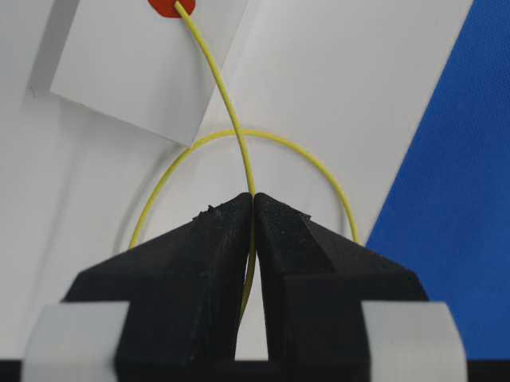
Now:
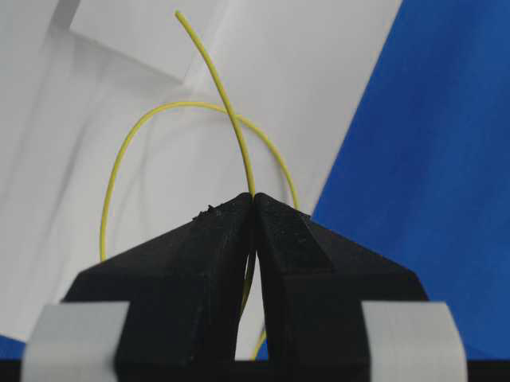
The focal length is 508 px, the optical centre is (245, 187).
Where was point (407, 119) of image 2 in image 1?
[466, 164]
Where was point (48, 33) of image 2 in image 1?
[26, 93]
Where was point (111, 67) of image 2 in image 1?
[105, 129]
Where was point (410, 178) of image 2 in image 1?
[469, 232]
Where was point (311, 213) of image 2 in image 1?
hidden
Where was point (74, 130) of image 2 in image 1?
[66, 206]
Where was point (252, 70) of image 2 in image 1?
[276, 121]
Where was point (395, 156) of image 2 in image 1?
[451, 207]
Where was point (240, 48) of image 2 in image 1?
[260, 95]
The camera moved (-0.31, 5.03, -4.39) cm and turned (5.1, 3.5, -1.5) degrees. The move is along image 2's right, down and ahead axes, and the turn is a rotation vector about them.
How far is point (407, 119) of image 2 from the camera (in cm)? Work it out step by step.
In image 1: (466, 164)
Lens distortion: small
Corrected for the turn = (466, 164) rotated by (-5.1, -3.5, 1.5) degrees = (430, 215)
Parallax in y = 215 − 119 = 96 px
Pixels from centre = 215 − 187 = 28 px
Depth = (focal length × move down − pixels from centre × move ahead) / parallax = (508 × 5.03 − 28 × (-4.39)) / 96 = (2555.24 − (-122.92)) / 96 = 2678.16 / 96 = 27.9 cm
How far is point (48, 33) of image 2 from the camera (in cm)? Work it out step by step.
In image 1: (26, 93)
Lens distortion: small
Corrected for the turn = (26, 93) rotated by (-5.1, -3.5, 1.5) degrees = (-7, 131)
Parallax in y = 131 − 33 = 98 px
Pixels from centre = 131 − 187 = -56 px
Depth = (focal length × move down − pixels from centre × move ahead) / parallax = (508 × 5.03 − (-56) × (-4.39)) / 98 = (2555.24 − 245.84) / 98 = 2309.4 / 98 = 23.6 cm
